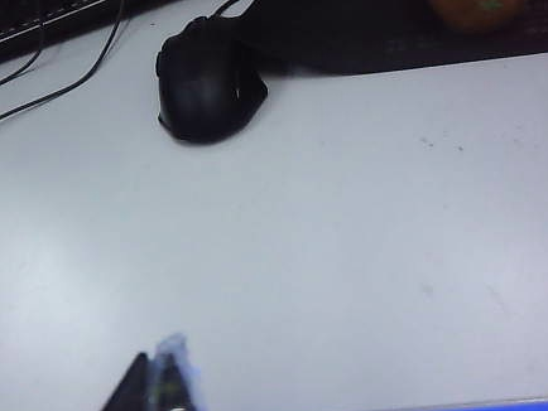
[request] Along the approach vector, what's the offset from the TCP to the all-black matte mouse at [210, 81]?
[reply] 23.5 centimetres along the approach axis.
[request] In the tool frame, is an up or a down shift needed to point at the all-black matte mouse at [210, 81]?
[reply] You'd move down.
